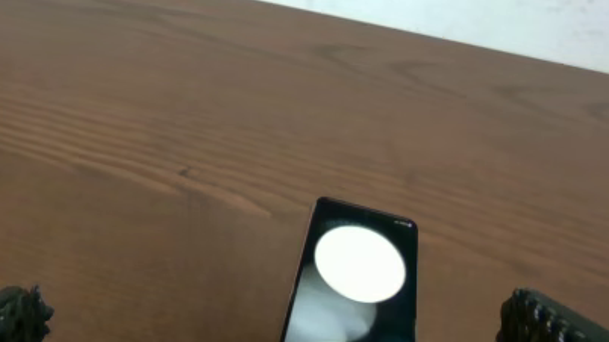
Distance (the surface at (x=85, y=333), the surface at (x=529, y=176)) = 34 cm
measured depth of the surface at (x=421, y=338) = 28 cm
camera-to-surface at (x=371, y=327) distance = 27 cm
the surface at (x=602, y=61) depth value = 59 cm
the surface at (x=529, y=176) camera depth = 41 cm
